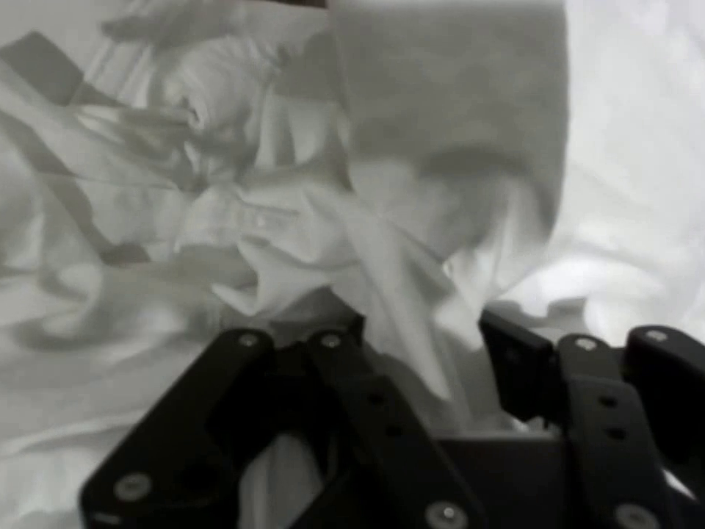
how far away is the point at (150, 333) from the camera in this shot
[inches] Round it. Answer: 6
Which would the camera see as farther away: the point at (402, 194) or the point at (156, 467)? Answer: point at (402, 194)
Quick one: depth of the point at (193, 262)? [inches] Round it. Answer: 6
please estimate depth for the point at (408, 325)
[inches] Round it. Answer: 5
